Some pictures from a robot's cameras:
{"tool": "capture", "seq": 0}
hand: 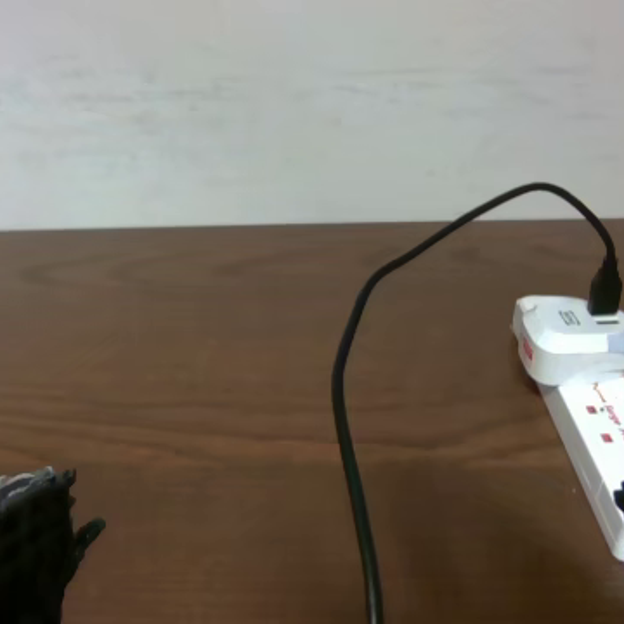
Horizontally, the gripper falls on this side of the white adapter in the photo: left
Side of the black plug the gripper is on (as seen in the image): left
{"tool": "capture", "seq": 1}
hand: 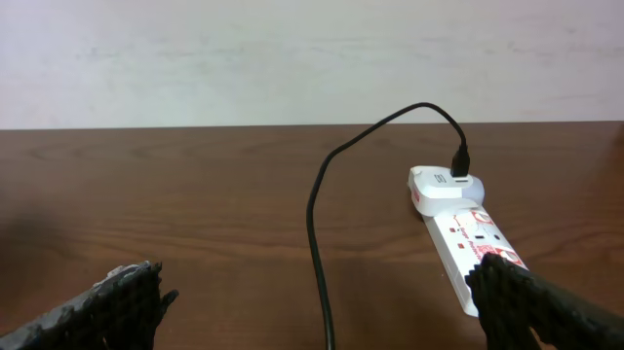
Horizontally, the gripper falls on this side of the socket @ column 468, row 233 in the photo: left
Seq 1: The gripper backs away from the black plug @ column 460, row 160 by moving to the left.
